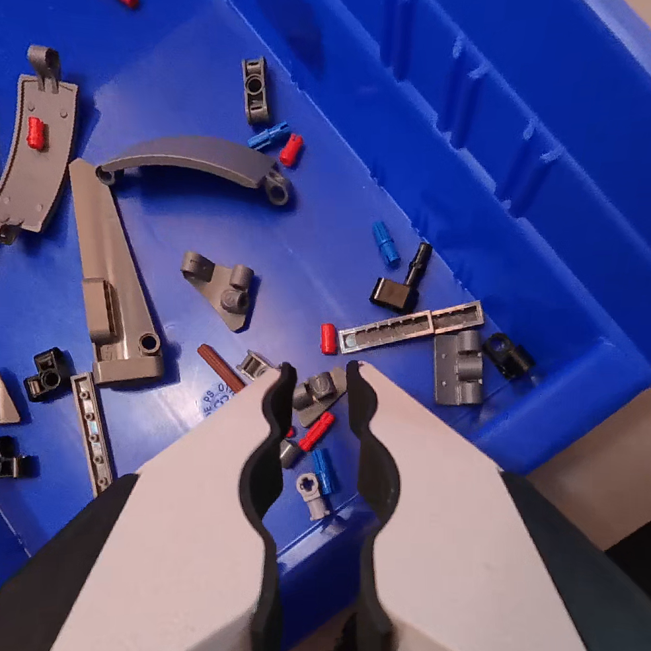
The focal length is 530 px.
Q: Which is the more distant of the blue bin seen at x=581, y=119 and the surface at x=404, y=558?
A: The blue bin seen at x=581, y=119 lies farther out.
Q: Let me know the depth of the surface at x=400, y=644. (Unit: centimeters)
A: The surface at x=400, y=644 sits about 6.2 cm away.
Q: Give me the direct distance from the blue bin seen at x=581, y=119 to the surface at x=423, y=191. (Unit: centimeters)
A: I'd say 7.0 cm.
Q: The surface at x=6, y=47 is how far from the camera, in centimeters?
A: Looks like 23.0 cm.
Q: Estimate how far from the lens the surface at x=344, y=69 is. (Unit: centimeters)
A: 17.5 cm, roughly.
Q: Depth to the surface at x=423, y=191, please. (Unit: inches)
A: Approximately 6.9 in.
